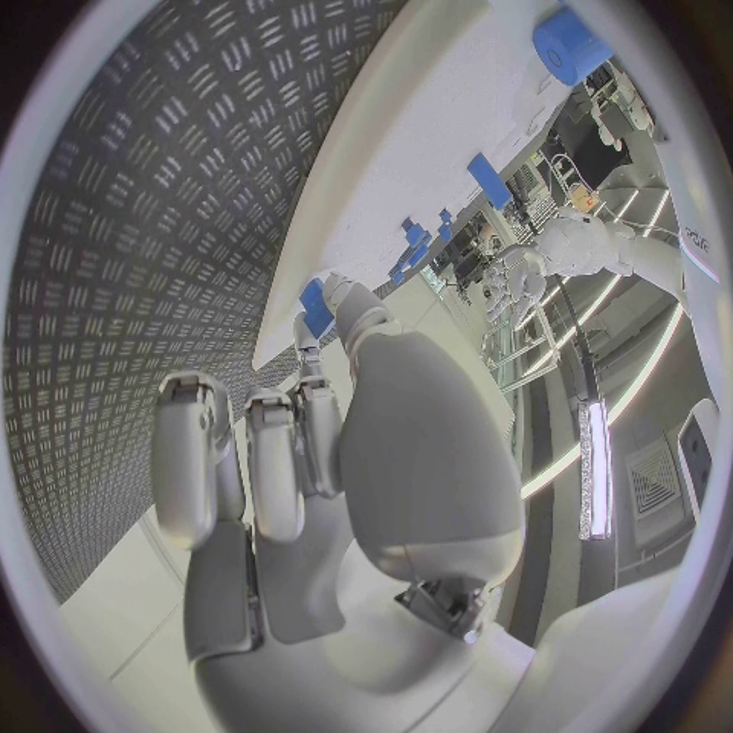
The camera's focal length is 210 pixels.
Q1. Next, the distance between the surface at (206, 335) and the surface at (524, 468). [centimetres] Reply in plain English.
A1. The distance is about 305.6 cm.

Q2. Give me the depth of the surface at (264, 237). [centimetres] Reply in plain English.
A2. 7.3 cm.

Q3. Estimate how far from the lens the surface at (289, 278) is. [centimetres] Reply in plain English.
A3. Depth: 10.2 cm.

